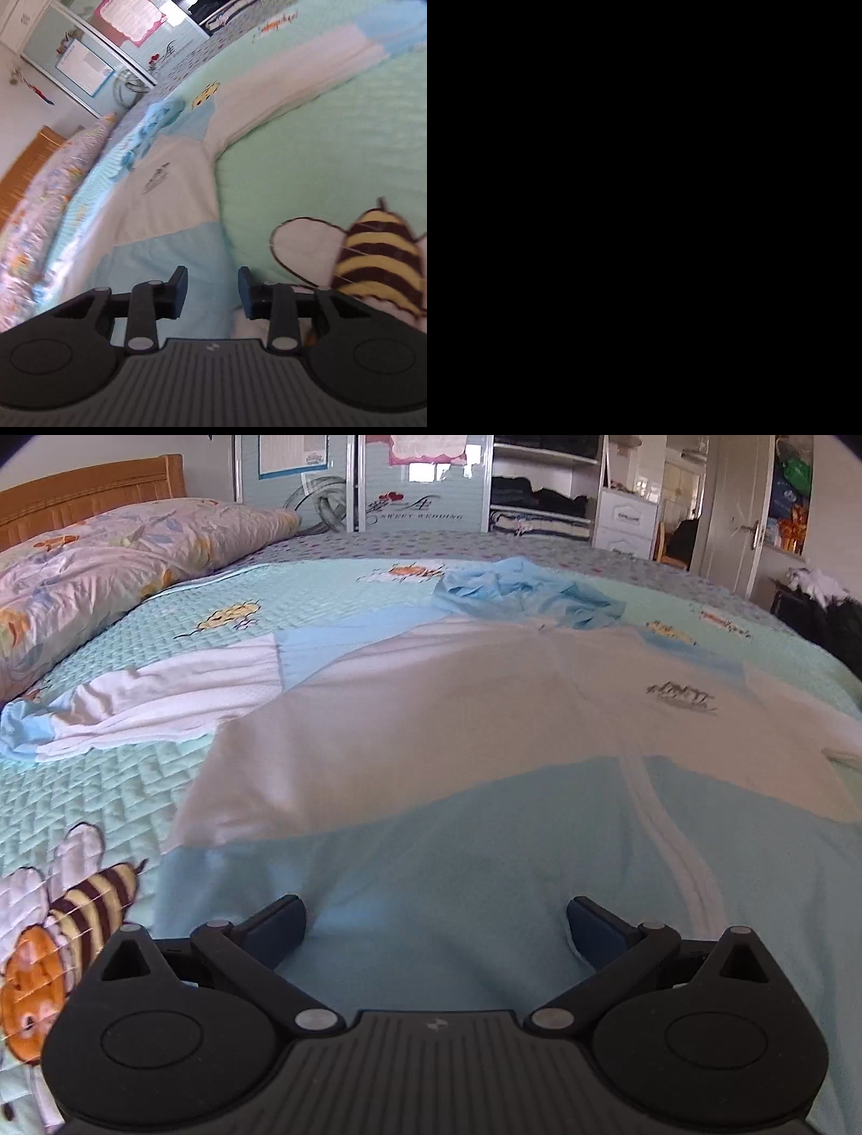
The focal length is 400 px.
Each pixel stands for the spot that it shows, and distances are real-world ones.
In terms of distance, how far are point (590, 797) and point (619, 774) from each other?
0.094 feet

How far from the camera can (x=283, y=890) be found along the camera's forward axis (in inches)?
5.66

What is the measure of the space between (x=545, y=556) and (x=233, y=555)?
0.831 m

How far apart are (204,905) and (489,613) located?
377 millimetres

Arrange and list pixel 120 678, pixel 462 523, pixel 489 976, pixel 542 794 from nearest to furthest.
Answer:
1. pixel 489 976
2. pixel 542 794
3. pixel 120 678
4. pixel 462 523

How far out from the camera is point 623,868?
0.495ft

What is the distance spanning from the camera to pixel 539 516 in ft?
6.043

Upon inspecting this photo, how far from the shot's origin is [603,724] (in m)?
0.232

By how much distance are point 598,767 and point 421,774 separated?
9.2cm

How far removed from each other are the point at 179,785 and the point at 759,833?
325 millimetres

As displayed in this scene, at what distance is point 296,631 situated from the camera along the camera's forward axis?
361 millimetres

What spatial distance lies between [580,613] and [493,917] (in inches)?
16.02

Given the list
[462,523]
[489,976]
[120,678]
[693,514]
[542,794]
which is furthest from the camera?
[693,514]

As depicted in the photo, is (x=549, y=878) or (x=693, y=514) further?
(x=693, y=514)

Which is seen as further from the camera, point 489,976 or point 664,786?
point 664,786

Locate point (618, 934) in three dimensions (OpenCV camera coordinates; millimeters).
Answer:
(50, 35, 99)

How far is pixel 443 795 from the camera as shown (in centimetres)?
18.2

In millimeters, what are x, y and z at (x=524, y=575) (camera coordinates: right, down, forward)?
(131, -341, 511)

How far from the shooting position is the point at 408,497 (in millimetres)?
1749

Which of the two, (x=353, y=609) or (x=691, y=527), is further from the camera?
(x=691, y=527)

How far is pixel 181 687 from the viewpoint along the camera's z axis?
0.288 metres

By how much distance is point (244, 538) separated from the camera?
34.23 inches

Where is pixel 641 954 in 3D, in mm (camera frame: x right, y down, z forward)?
(46, 33, 78)
